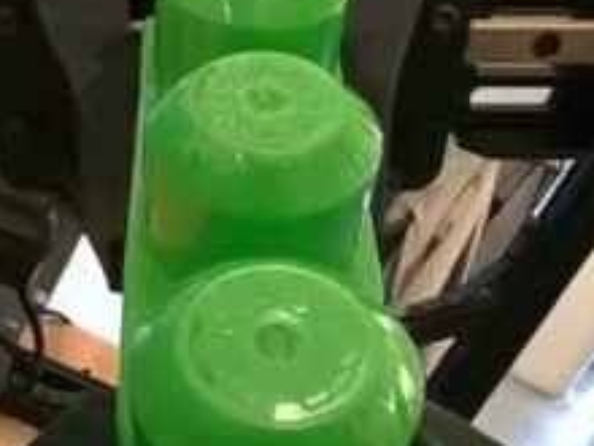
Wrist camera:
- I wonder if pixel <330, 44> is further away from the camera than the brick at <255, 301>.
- Yes
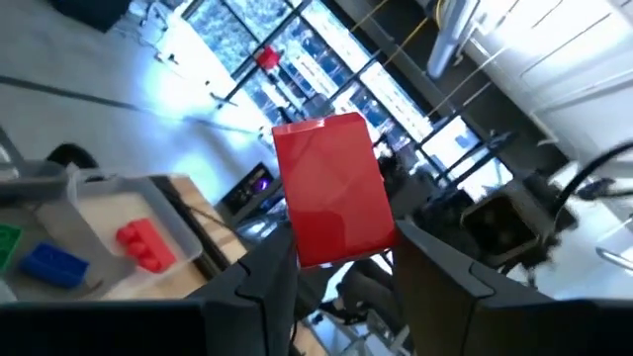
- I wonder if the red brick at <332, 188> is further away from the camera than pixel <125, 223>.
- No
